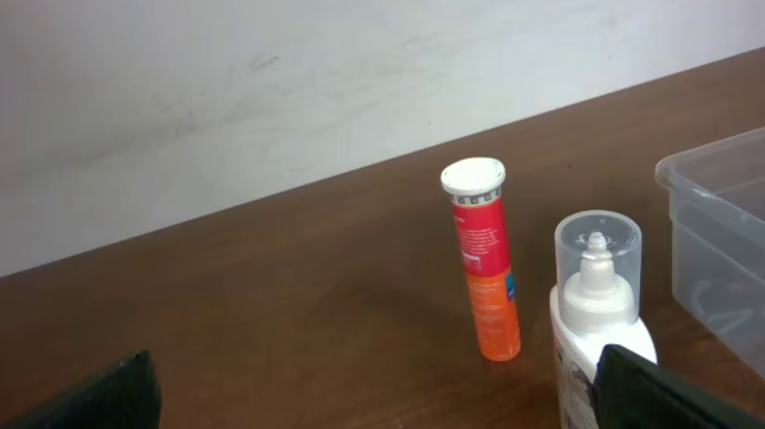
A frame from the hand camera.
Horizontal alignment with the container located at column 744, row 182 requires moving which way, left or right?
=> right
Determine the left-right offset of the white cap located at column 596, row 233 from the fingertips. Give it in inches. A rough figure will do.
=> 3 inches right
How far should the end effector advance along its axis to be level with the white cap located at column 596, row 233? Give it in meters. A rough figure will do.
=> about 0.08 meters
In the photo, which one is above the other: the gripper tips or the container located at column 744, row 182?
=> the container located at column 744, row 182
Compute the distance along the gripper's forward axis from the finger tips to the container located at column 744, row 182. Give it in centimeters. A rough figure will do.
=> about 19 centimeters
